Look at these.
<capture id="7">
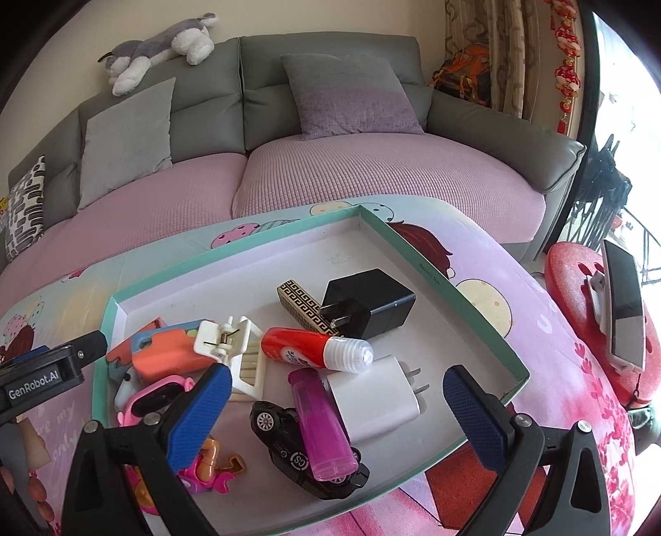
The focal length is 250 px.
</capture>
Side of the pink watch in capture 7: left.
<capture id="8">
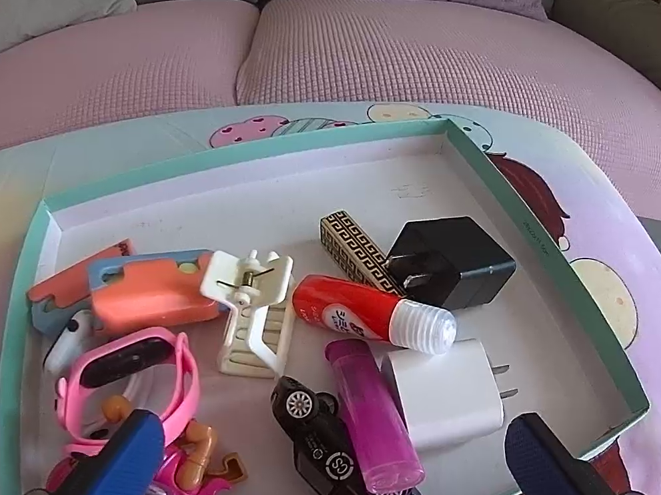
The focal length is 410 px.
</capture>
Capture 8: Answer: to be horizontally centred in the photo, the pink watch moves right.
